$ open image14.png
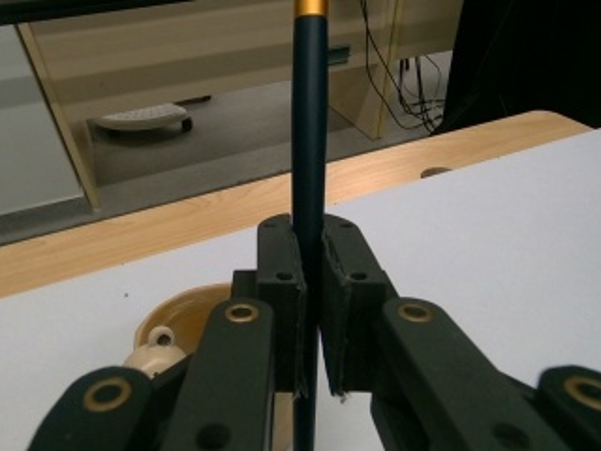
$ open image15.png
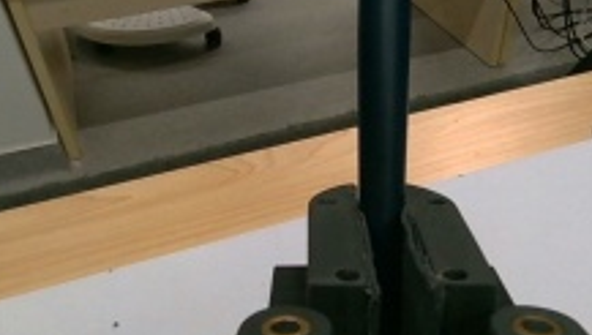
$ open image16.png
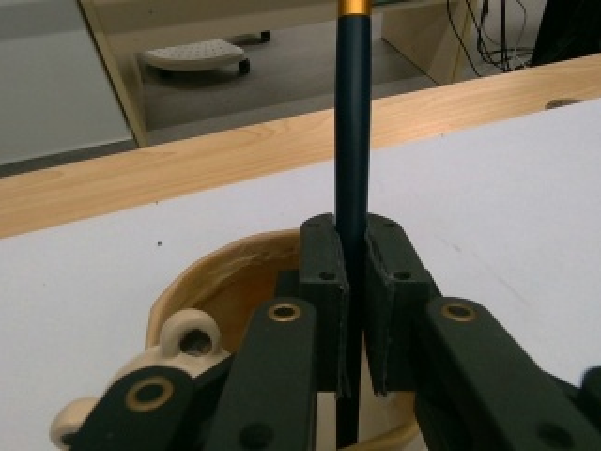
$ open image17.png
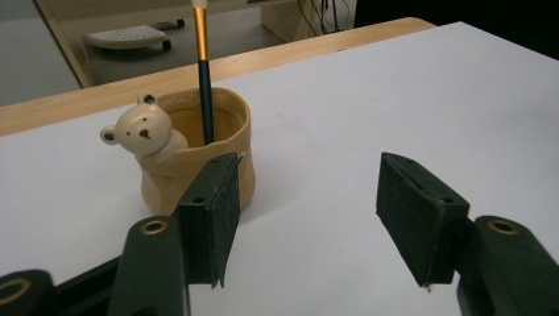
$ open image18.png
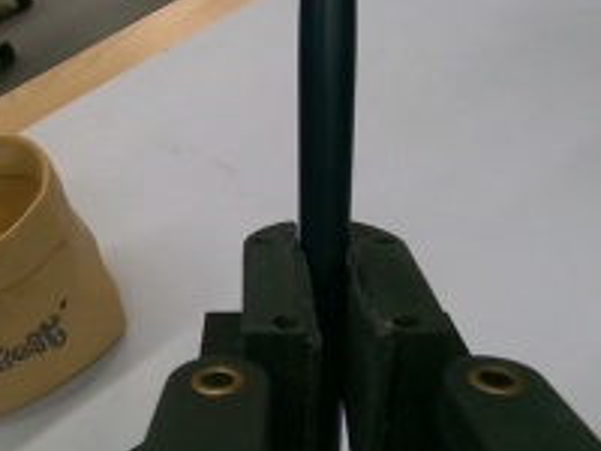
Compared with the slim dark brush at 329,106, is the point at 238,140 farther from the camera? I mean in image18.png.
Yep.
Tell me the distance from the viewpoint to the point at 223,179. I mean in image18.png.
31.8 centimeters.
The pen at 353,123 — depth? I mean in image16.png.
9.2 centimeters.
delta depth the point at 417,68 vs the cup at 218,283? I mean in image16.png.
159.6 centimeters.
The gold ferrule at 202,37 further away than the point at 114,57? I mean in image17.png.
Nope.
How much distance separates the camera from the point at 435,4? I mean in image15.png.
190.8 centimeters.
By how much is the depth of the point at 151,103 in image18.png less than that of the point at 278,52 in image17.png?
9.0 centimeters.
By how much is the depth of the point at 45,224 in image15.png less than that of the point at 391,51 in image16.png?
148.0 centimeters.
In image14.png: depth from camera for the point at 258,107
199.4 centimeters.
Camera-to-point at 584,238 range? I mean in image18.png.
25.5 centimeters.
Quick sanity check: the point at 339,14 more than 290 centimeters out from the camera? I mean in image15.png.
Nope.
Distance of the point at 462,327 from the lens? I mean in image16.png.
6.7 centimeters.
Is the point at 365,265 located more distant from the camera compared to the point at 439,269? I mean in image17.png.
Yep.
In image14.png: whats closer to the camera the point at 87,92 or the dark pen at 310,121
The dark pen at 310,121.
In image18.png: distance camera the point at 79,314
23.1 centimeters.
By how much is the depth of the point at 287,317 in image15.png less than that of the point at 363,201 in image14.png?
32.9 centimeters.
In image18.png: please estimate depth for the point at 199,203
30.9 centimeters.
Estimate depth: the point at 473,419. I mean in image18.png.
6.5 centimeters.
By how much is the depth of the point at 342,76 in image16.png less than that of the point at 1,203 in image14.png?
112.9 centimeters.
